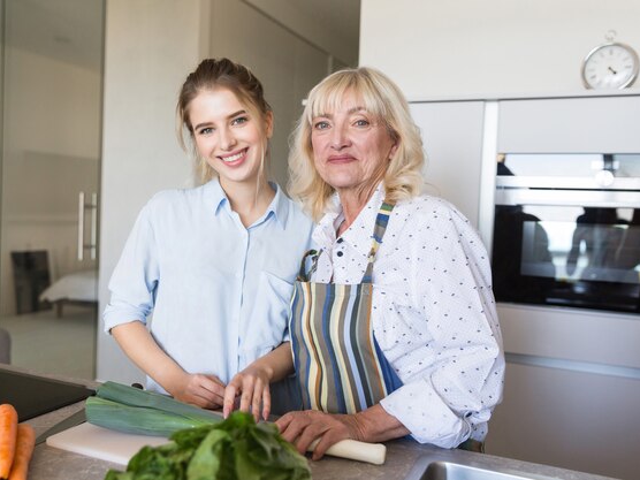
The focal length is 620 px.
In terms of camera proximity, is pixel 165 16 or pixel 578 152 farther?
pixel 165 16

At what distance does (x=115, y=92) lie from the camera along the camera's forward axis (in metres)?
3.64

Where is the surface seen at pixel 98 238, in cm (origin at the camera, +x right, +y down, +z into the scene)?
(-134, -1, 372)

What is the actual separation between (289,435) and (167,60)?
9.75ft

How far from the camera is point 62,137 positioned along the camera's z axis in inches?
139

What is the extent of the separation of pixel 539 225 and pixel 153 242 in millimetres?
1621

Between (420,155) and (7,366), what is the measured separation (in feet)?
3.46

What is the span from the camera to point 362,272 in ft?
3.92

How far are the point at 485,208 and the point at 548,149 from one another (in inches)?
12.8

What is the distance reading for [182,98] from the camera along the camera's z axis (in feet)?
4.56

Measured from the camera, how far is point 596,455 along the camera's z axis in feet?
7.70

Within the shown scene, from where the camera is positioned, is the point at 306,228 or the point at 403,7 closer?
the point at 306,228

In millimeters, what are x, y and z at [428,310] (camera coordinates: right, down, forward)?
(186, 120, 1064)

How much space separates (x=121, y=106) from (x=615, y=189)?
2.68 m

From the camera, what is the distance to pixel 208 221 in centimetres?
138

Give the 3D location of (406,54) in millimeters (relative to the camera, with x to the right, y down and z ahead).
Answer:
(380, -811, 2720)

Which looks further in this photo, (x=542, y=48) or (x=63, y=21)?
(x=63, y=21)

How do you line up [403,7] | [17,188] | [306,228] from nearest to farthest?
[306,228], [403,7], [17,188]

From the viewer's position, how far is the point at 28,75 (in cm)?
335

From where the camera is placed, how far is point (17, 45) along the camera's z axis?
3.29 meters

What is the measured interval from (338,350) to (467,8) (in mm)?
1949

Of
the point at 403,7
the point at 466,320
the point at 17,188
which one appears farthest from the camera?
the point at 17,188

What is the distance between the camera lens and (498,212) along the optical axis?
2482 mm
